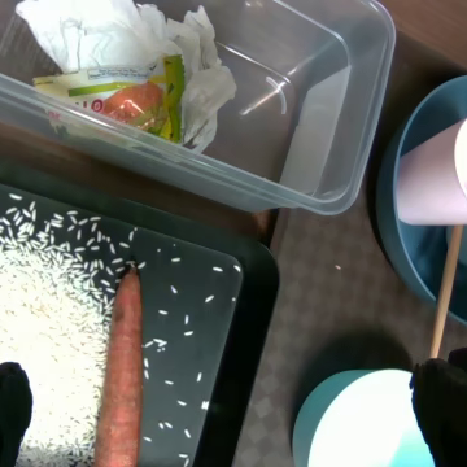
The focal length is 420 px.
A cursor meant for the pink cup was placed on the carrot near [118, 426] by mistake. Which direction, as seen in this photo, corrects it: right or left?

Right

For 'the gripper does not have the pink cup on its ___ side' to be inaccurate in the camera view, which word goes in the blank, left or right?

Right

If the carrot were slid straight up to the top edge of the photo, would it still be in the left half?

Yes

